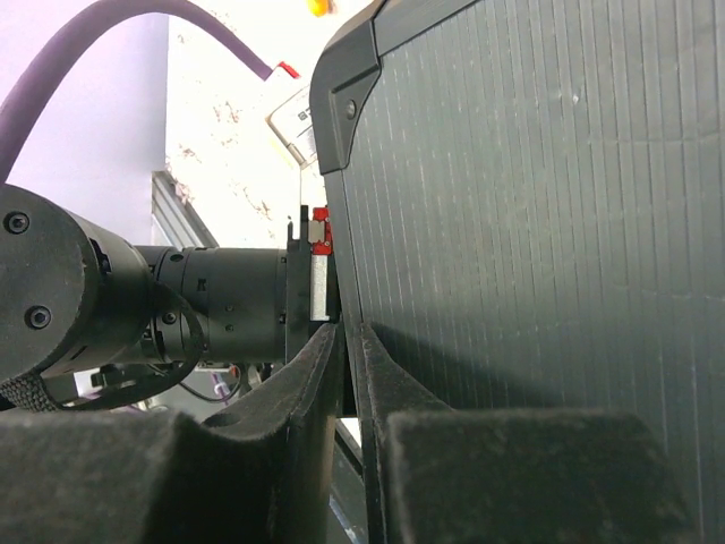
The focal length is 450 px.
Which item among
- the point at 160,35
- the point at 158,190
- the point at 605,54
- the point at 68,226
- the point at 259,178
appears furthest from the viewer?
the point at 158,190

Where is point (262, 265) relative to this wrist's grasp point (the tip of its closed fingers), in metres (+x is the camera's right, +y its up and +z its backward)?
(-0.040, 0.024, -0.047)

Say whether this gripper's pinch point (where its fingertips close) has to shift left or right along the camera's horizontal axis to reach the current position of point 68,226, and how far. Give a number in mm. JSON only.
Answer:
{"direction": "left", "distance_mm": 77}

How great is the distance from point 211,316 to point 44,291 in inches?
2.90

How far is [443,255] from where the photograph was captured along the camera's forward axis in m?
0.112

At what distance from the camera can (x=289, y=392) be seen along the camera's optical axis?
8.8 cm

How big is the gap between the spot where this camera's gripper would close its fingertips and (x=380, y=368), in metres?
0.049

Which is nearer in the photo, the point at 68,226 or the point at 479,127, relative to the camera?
the point at 479,127

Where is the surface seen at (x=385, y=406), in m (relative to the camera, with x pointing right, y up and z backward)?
(0.004, -0.024, -0.080)

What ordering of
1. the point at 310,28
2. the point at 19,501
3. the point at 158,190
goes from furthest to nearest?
the point at 158,190 > the point at 310,28 > the point at 19,501

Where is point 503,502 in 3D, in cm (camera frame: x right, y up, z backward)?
(0.9, -1.5, -3.0)

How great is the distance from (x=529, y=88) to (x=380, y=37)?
46mm

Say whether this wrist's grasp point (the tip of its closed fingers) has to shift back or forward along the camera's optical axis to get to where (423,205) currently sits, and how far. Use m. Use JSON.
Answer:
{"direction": "back", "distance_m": 0.035}

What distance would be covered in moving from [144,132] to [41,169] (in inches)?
5.37

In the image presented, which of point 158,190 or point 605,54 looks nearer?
point 605,54

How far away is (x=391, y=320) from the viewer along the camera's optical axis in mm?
135

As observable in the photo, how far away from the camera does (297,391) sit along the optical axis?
0.294 feet

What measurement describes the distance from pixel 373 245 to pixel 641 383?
7.8 cm

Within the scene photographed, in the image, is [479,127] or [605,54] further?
[479,127]

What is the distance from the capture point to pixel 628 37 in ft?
0.224

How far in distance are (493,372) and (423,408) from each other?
0.036 meters

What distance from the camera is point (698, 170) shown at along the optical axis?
66mm

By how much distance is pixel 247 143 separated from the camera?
0.386 m

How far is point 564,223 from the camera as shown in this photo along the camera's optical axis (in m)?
0.084

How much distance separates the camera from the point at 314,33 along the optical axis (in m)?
0.284

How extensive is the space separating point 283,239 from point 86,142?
0.396 m

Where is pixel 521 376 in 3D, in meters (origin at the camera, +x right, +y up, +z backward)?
(0.036, -0.023, -0.101)
